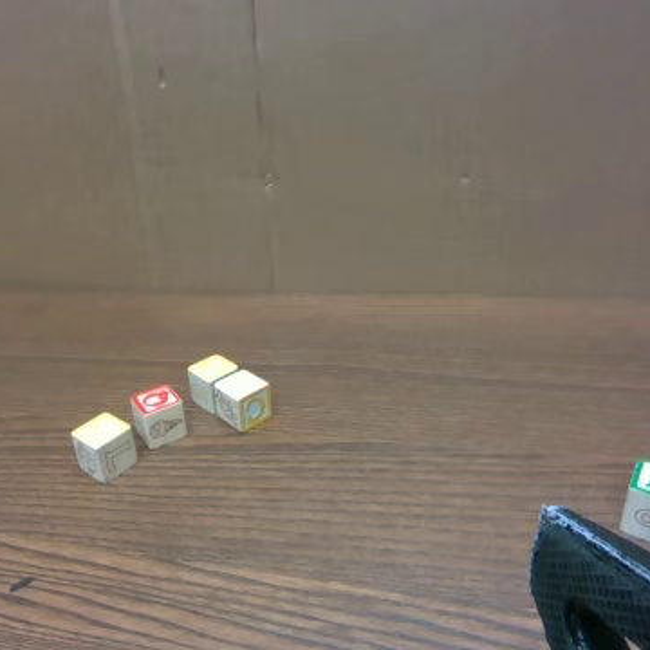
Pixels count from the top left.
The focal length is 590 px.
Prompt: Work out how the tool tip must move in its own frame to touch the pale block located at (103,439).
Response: 94 mm to the left, 156 mm down, 243 mm forward

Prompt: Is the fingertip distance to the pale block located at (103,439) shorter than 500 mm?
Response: yes

